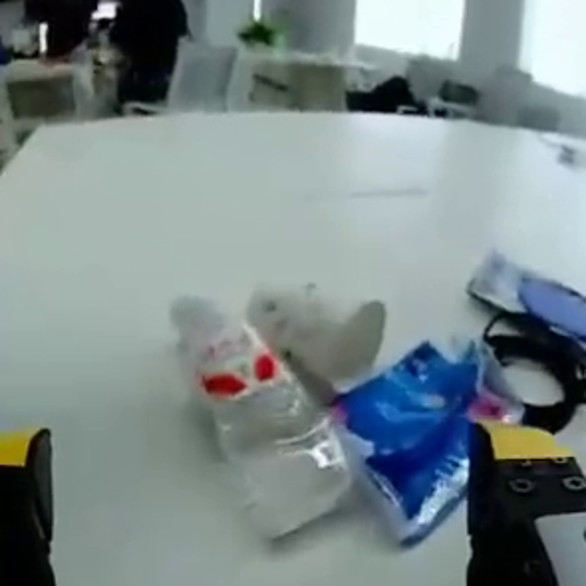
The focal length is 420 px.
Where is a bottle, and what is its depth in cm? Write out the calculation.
Position in the image: (277, 438)
Endpoints: (215, 424), (300, 385)
Size in the image = √((300 - 215)² + (424 - 385)²) = 94 px
Real size ≈ 5.0 cm
Depth = focal length × real size / size in the image = 420 × 5.0 / 94 = 22.3 cm
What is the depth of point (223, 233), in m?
0.49
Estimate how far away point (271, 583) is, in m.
0.17
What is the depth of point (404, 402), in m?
0.26
